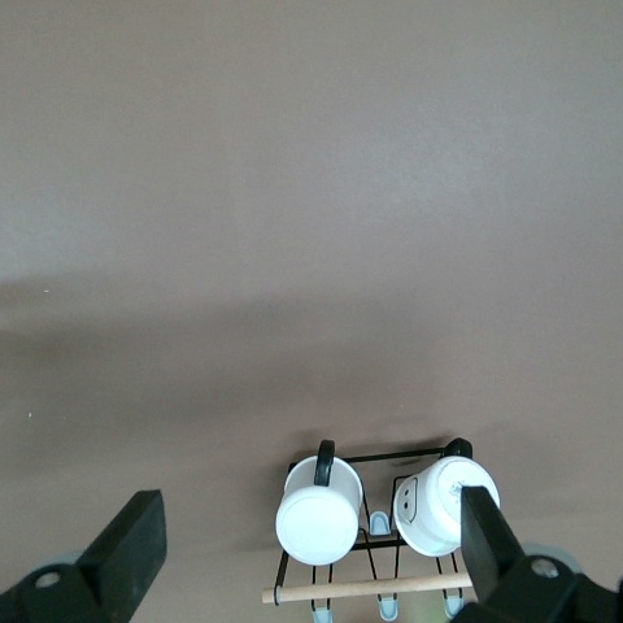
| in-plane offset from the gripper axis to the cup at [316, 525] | left 0.02 m, down 0.21 m |
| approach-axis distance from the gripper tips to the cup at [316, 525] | 0.35 m |
